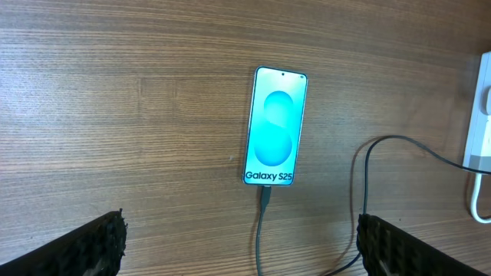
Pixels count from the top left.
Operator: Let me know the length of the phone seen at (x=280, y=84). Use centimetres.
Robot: 14.5 centimeters
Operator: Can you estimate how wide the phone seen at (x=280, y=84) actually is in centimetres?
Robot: 7.0 centimeters
